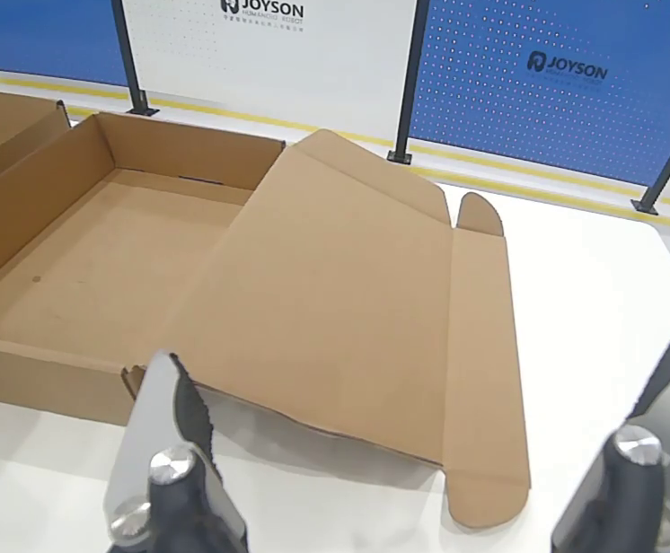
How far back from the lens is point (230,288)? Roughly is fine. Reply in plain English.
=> In camera coordinates, point (230,288) has a depth of 324 millimetres.
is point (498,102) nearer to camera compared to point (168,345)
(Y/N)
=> N
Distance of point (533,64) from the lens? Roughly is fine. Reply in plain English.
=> Point (533,64) appears at a camera distance of 2085 millimetres.
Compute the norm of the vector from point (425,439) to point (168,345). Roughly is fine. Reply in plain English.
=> A string stretched from point (425,439) to point (168,345) would measure 171 millimetres.
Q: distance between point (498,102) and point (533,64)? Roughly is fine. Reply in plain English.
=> Between point (498,102) and point (533,64), the distance is 240 millimetres.
